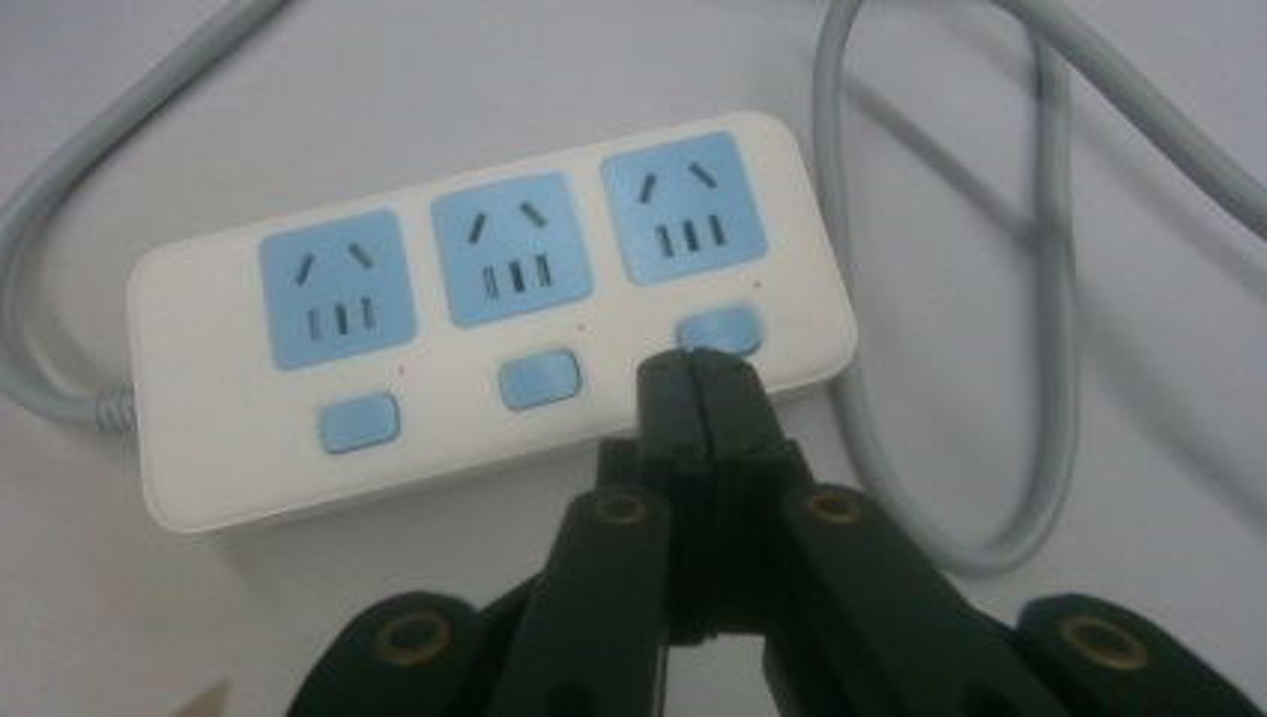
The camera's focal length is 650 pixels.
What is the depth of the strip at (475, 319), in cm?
15.2
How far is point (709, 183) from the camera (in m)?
0.158
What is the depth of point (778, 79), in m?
0.197
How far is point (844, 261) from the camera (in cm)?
18.0
